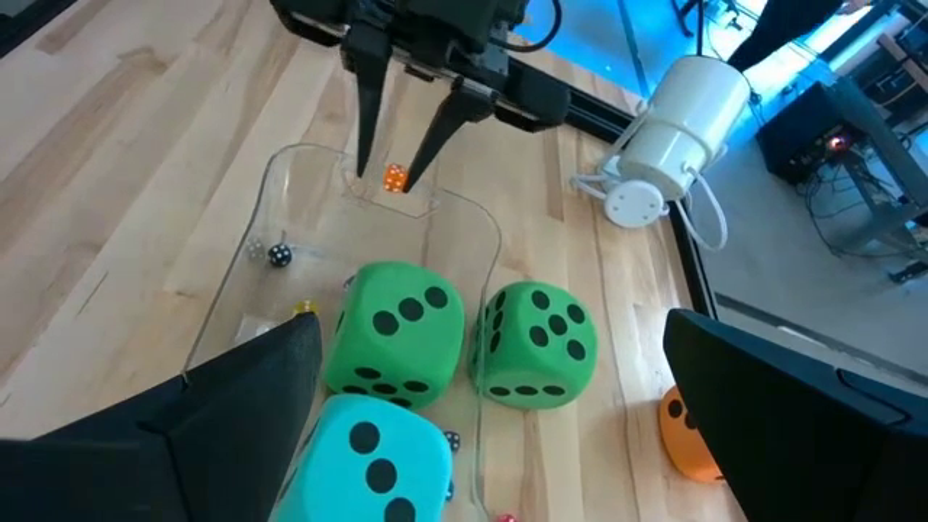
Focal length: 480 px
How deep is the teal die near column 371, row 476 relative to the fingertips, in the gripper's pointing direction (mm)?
around 95 mm
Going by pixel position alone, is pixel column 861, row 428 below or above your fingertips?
below
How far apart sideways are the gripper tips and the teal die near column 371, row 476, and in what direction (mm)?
57 mm to the left
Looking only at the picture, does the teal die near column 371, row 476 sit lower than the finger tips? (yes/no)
yes
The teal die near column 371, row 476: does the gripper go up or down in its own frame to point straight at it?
down
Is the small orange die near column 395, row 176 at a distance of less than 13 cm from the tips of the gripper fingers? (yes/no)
no
